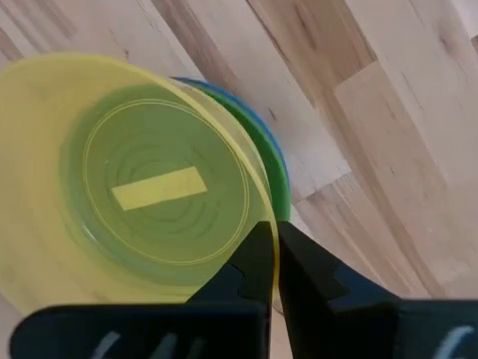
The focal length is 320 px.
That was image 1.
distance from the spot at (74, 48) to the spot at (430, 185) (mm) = 238
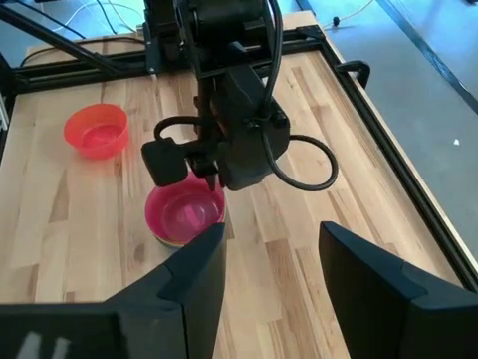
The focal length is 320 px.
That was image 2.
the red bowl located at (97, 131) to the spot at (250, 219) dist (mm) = 373
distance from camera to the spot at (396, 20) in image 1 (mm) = 174
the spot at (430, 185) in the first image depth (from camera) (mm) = 200
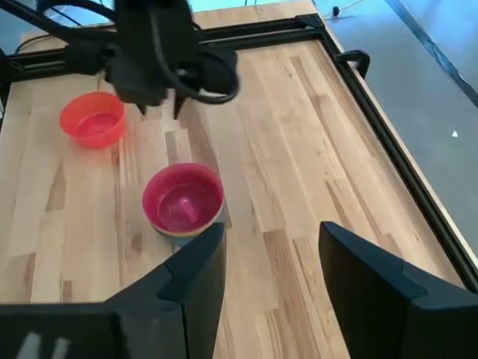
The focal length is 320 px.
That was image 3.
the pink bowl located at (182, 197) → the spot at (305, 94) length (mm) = 374
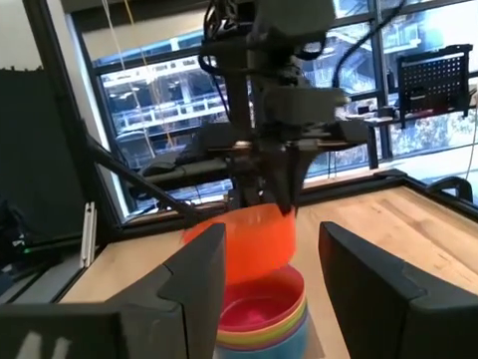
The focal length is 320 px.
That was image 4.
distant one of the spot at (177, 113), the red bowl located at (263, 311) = spot at (177, 113)
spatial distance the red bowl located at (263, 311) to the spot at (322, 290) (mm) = 117
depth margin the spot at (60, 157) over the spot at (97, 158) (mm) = 2402
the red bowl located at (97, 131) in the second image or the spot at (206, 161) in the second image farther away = red bowl located at (97, 131) in the second image
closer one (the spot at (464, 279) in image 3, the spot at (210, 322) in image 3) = spot at (210, 322) in image 3
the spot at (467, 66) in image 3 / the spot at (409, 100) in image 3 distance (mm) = 616
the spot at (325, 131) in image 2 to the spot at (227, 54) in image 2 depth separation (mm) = 358
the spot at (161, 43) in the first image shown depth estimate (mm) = 193
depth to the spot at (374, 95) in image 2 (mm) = 2101
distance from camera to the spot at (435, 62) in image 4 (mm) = 2219
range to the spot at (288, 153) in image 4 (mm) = 335
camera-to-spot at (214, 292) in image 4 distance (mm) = 83
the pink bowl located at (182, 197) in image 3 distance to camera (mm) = 522
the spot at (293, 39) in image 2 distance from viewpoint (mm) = 844
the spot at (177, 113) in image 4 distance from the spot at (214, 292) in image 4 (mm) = 3718
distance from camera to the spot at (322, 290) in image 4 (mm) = 449
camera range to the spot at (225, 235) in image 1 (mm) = 139
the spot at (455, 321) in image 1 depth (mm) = 35
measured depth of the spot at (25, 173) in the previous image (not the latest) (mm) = 599
